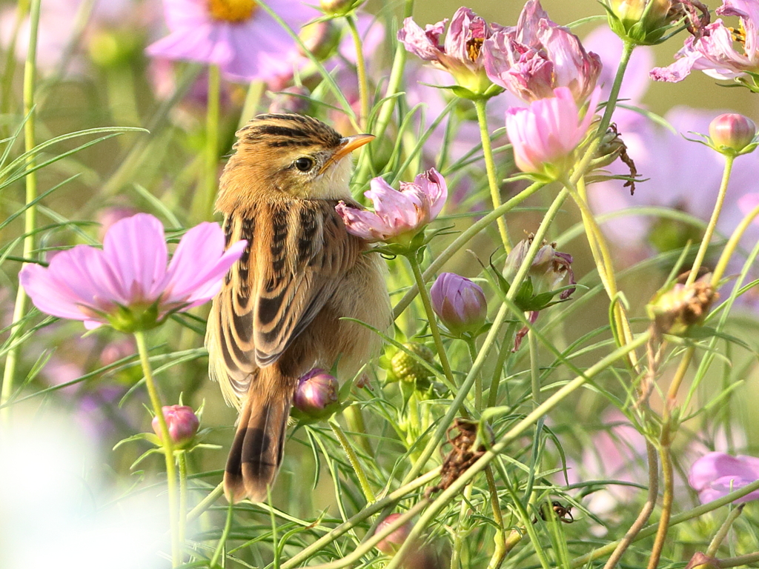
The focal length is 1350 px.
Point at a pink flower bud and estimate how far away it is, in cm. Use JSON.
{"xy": [459, 303], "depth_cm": 32.7}
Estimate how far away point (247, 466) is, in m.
0.331
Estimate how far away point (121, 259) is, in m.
0.292
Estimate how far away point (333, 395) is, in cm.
32.8
